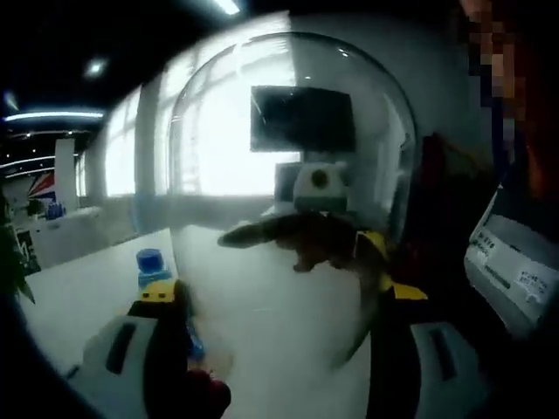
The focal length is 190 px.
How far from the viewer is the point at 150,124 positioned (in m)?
1.75

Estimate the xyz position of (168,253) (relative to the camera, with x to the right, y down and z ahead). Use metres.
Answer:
(-0.543, 0.233, 0.723)

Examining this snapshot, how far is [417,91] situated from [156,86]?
2850 mm

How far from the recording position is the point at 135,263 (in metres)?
0.58

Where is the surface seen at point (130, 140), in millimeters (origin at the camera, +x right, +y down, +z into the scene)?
(-2331, -971, 1958)

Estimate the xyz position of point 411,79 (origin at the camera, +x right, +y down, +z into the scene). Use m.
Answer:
(0.887, -0.860, 0.826)

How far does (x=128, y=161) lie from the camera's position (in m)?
2.00

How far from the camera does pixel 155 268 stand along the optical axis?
0.19 meters

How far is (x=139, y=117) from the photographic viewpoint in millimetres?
1824

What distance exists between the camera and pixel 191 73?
1452mm

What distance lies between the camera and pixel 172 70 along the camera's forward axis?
1542mm

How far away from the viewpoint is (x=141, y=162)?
1882mm

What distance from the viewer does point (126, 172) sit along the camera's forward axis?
2.05 m
